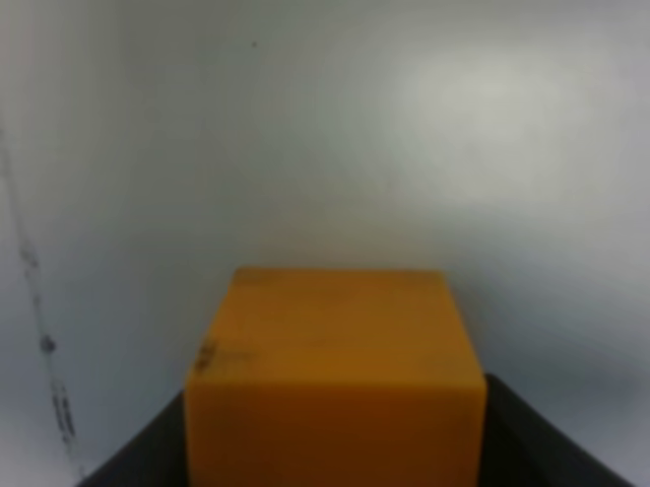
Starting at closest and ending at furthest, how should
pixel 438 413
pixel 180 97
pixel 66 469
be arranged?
pixel 438 413
pixel 180 97
pixel 66 469

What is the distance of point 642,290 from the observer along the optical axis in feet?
0.414

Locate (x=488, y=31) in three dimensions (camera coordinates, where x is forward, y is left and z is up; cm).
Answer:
(11.1, -2.9, 3.7)

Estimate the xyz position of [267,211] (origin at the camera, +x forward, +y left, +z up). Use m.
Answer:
(0.125, 0.011, 0.006)

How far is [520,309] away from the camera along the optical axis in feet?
0.424

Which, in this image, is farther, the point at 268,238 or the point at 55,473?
the point at 55,473

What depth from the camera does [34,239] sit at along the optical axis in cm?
13.0

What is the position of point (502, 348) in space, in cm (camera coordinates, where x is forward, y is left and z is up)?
(13.3, -3.8, -2.3)

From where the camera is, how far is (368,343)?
0.099 m

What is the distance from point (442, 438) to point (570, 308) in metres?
0.052

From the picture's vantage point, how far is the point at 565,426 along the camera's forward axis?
0.139 m

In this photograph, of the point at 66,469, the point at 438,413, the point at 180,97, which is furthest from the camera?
the point at 66,469

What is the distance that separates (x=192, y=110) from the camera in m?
0.118

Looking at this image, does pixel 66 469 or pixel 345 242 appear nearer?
pixel 345 242

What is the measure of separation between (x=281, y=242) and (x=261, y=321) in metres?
0.026

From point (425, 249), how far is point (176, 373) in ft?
0.205

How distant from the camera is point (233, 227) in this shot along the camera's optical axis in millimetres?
127

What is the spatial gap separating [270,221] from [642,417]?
0.092 metres

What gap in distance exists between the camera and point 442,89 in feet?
0.377

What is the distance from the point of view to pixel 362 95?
0.116 meters

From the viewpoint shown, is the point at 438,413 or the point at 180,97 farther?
the point at 180,97

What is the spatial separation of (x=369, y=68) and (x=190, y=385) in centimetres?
6.4

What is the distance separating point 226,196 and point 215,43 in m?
0.029
